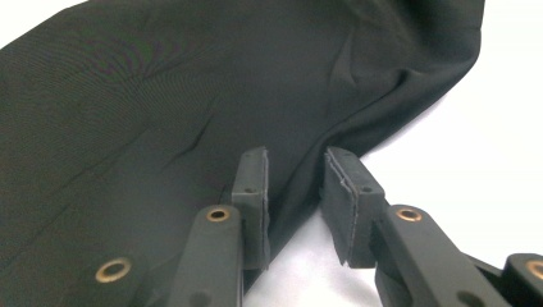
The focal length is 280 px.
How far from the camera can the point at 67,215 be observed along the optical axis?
0.123 metres

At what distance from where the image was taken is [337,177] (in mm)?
84

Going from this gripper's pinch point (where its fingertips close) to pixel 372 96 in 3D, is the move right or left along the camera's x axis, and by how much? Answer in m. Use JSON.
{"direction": "right", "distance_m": 0.041}

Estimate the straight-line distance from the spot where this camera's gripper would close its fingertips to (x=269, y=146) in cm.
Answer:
2.5

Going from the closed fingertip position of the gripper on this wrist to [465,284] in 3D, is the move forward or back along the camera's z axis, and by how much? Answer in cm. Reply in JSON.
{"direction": "back", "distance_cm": 6.6}

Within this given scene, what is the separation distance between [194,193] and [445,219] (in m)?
0.115

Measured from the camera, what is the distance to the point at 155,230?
11.4cm

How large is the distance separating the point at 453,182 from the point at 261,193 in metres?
0.108

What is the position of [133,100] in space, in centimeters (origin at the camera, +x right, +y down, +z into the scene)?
(-8.1, -3.1, 16.3)

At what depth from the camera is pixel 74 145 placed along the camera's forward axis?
0.492 ft

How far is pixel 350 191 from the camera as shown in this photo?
0.075 metres

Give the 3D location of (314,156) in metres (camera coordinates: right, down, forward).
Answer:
(0.018, 0.001, 0.114)

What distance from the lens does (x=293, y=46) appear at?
16.9cm

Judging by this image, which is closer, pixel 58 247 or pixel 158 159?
pixel 58 247

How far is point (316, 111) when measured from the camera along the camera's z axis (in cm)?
13.9

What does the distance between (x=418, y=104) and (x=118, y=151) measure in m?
0.151

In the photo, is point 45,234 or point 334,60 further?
point 334,60

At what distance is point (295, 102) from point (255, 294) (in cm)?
9.2

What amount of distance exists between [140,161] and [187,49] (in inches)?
3.05

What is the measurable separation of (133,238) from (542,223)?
0.173m

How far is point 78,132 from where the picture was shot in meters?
0.155

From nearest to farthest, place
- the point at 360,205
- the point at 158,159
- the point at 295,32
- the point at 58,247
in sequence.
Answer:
the point at 360,205, the point at 58,247, the point at 158,159, the point at 295,32

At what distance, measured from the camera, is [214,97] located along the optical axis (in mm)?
160

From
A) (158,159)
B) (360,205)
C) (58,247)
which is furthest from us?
(158,159)

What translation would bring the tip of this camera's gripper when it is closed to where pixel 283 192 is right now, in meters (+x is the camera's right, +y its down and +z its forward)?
(-0.004, 0.009, 0.000)

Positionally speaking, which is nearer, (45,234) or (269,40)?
(45,234)

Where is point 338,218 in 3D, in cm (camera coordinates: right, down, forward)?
(2.0, 2.0, 8.4)
